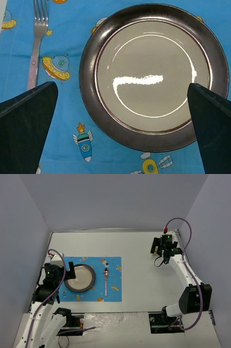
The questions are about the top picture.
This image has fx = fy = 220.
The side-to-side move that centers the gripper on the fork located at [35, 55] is 15 cm left.
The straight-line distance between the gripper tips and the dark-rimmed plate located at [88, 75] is 19 cm.
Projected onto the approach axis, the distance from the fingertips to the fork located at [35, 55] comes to 15 cm.
